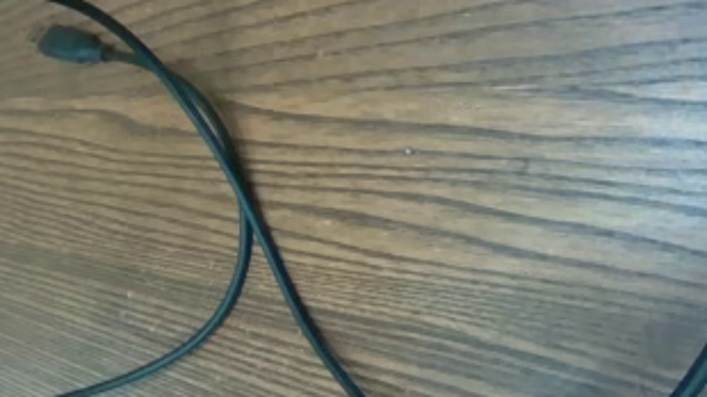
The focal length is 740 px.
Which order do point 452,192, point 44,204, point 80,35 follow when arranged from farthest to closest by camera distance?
1. point 44,204
2. point 80,35
3. point 452,192

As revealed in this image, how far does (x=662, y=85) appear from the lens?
7.64 inches

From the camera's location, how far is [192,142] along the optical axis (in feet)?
0.94

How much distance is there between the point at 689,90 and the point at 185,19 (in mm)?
180

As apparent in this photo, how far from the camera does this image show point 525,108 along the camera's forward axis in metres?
0.21

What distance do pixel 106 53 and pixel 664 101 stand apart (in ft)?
0.73

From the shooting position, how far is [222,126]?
0.913 ft

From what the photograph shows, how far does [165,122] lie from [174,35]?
34 mm

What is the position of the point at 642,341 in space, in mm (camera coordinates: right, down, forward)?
(74, 37, 198)

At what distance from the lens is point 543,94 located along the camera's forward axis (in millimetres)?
211

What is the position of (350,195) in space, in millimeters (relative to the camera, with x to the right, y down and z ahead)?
(-2, -1, 247)

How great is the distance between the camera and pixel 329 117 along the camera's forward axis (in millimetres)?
250

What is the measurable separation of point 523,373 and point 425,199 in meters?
0.06

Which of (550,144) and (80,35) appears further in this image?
(80,35)

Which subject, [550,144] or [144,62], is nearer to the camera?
[550,144]

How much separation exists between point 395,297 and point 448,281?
0.064 feet

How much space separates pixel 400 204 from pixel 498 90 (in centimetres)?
4.6

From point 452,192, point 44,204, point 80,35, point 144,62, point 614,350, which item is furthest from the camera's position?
point 44,204

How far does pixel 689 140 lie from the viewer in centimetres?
19.1

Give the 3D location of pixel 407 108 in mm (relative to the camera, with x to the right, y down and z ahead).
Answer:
(16, -27, 234)

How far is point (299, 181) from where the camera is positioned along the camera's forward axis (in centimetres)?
25.8

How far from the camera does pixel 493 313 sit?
220 mm

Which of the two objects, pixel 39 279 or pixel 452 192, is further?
pixel 39 279
